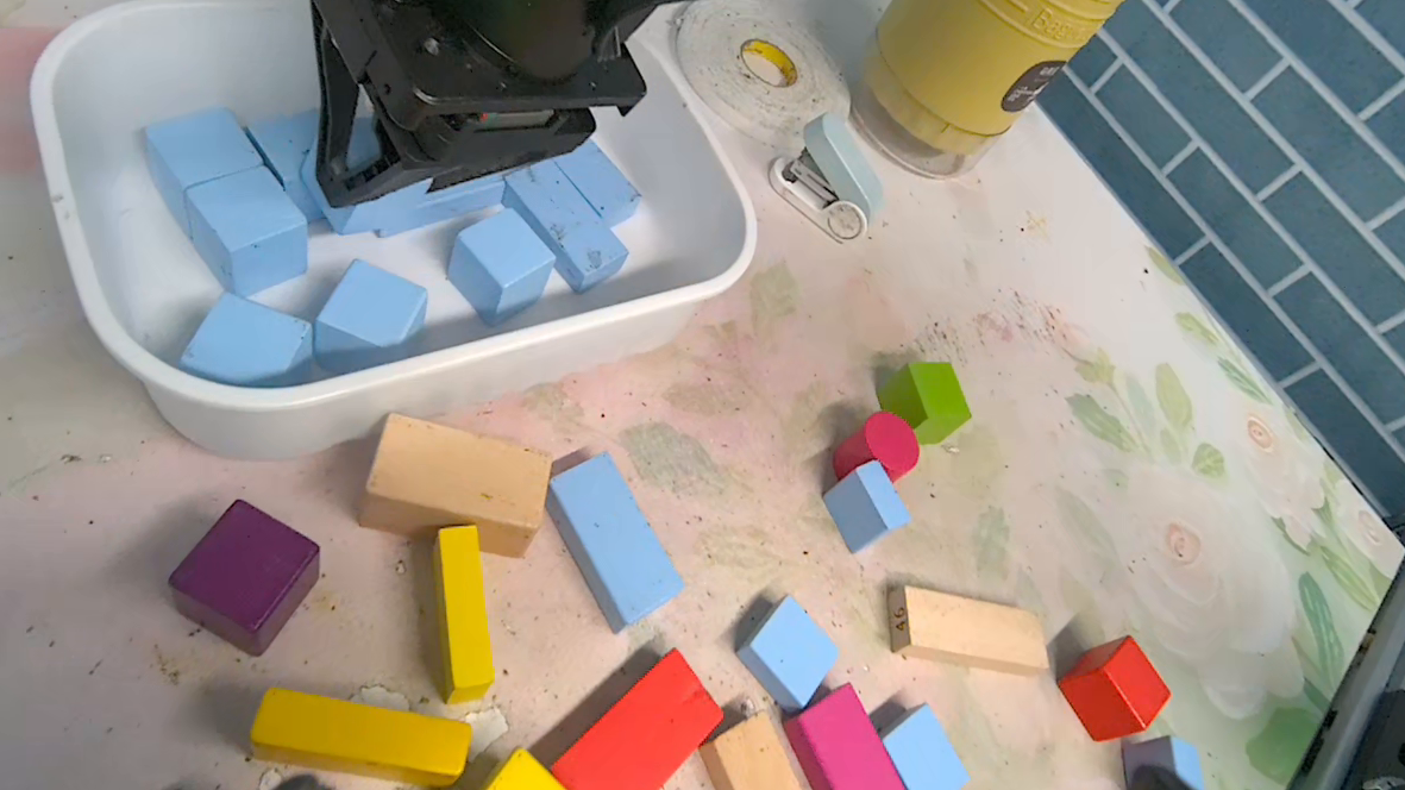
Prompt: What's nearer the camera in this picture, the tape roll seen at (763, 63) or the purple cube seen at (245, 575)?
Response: the purple cube

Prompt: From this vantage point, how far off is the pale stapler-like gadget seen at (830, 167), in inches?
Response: roughly 17.5 inches

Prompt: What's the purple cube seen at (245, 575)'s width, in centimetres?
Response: roughly 3.4 centimetres

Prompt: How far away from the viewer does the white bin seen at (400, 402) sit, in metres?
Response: roughly 0.278 metres

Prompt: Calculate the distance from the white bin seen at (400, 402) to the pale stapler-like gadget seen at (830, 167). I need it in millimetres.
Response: roughly 262 millimetres

